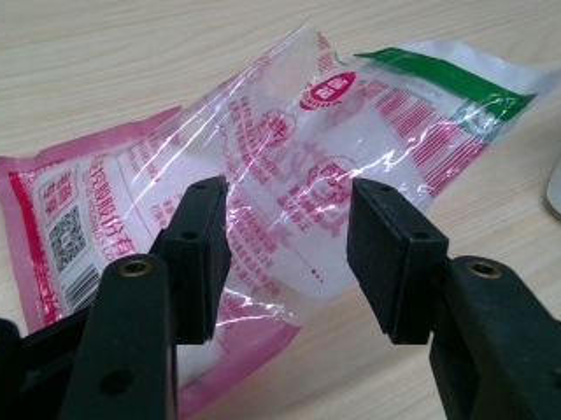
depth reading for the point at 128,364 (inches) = 2.1
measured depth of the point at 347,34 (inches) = 12.4
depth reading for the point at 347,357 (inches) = 6.7
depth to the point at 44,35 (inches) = 11.0
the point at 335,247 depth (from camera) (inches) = 5.7
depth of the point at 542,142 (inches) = 10.4
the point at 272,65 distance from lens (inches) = 6.7
